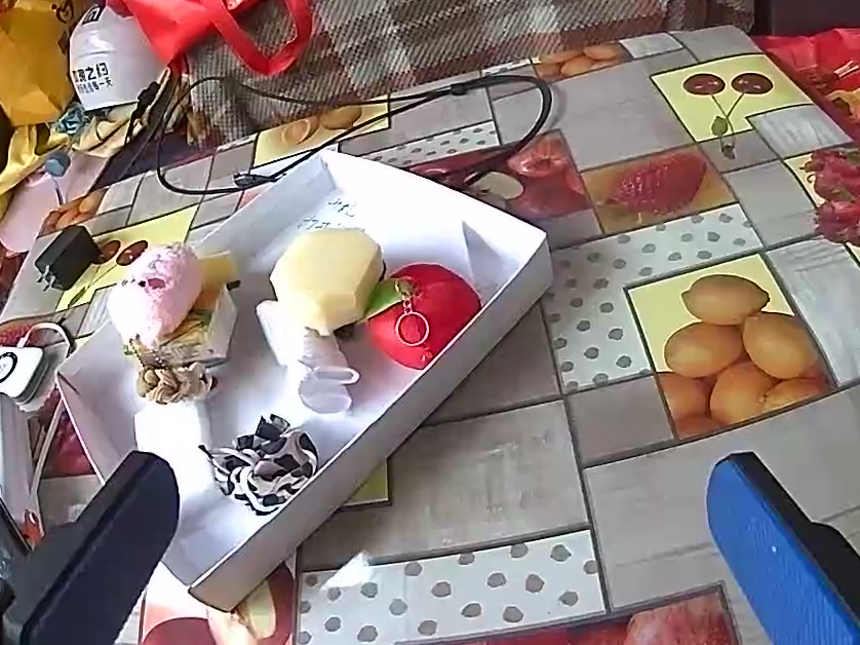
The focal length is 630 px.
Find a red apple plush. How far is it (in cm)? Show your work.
Pixel: (425, 314)
Edges: (382, 353), (453, 271)
Size in pixels = sqrt((453 - 382)^2 + (353 - 271)^2) = 108 px
Real size: about 6.4 cm
Depth = focal length * real size / size in pixels = 630 * 6.4 / 108 = 37.3 cm
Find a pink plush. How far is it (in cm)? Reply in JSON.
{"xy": [158, 287], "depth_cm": 37.1}
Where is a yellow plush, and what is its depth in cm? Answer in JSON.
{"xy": [327, 281], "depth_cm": 36.5}
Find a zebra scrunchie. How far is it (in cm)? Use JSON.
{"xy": [261, 463], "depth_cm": 32.2}
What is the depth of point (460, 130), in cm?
59.5
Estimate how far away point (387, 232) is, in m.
0.49
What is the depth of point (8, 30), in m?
0.75
